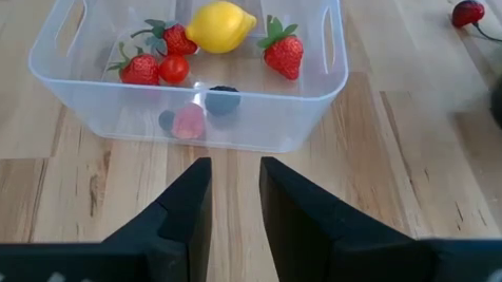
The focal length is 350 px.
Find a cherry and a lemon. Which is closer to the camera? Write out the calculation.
Cherry: at (466, 14), depth ~ 31.6 cm
Lemon: at (220, 27), depth ~ 27.6 cm
Compare the depths: 27.6 < 31.6
Answer: lemon
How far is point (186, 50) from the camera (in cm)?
30.2
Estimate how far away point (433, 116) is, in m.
0.276
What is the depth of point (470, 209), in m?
0.236
